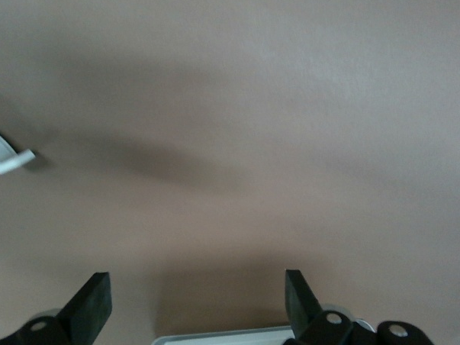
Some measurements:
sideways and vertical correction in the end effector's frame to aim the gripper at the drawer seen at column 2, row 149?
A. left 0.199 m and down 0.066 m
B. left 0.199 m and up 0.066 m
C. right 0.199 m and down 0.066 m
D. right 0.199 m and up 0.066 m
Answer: B.
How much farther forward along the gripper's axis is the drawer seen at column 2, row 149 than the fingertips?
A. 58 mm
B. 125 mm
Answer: B.
